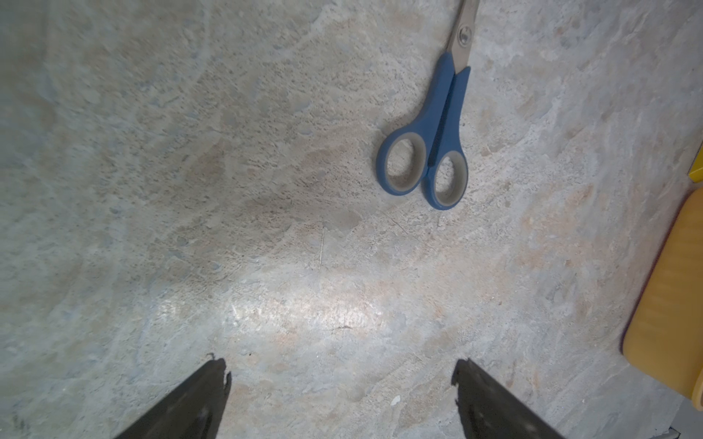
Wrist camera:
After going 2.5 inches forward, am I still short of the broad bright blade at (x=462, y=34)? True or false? true
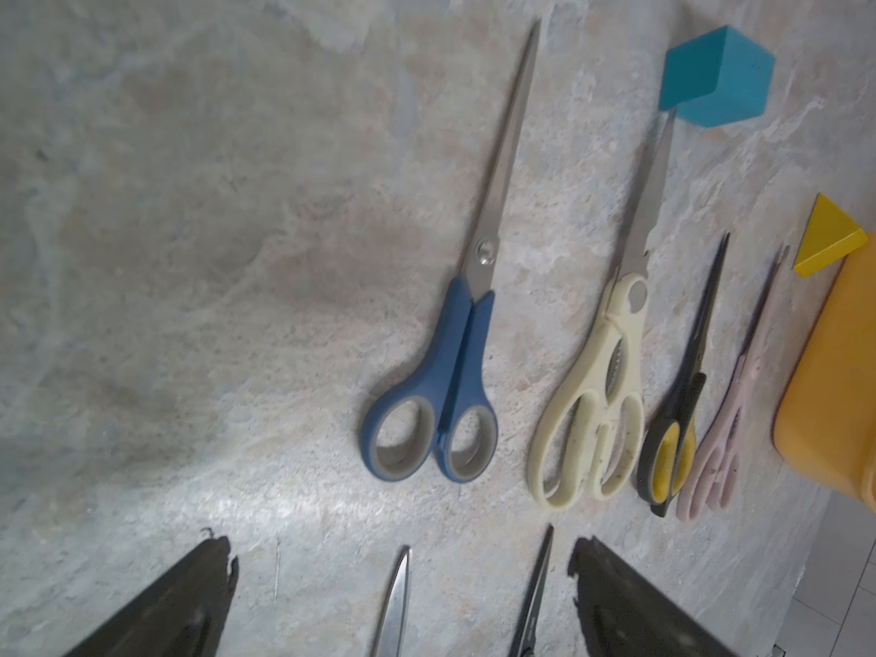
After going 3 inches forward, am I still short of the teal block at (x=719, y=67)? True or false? true
